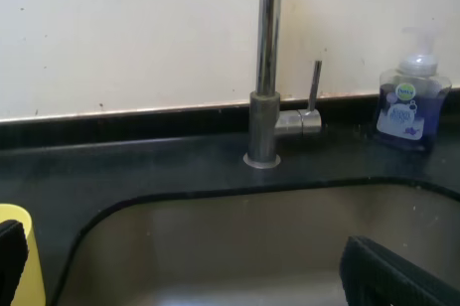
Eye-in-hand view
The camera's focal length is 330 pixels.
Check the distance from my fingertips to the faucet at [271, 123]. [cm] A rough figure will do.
34
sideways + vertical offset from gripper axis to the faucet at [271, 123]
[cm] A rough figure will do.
11 right; 11 down
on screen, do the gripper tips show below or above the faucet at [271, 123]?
below
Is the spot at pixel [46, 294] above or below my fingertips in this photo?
below
